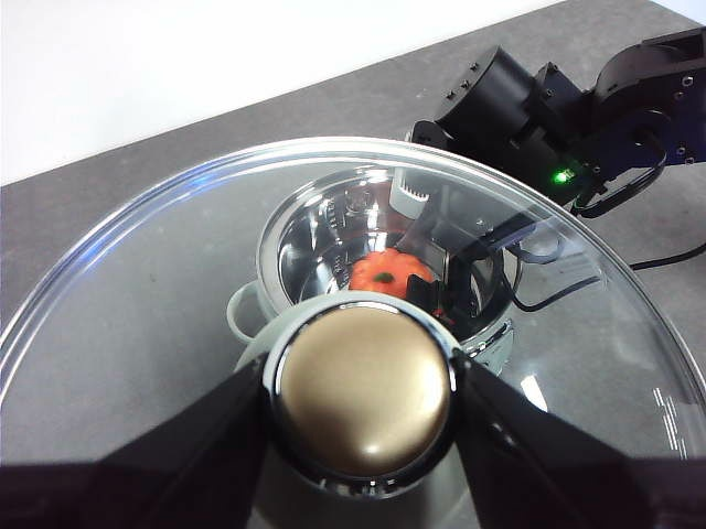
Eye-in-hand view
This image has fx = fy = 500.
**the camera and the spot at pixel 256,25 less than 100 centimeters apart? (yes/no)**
yes

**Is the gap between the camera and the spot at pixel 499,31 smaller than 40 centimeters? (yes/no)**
no

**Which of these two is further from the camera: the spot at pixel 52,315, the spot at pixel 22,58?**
the spot at pixel 22,58

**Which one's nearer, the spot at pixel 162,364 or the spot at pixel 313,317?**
the spot at pixel 313,317

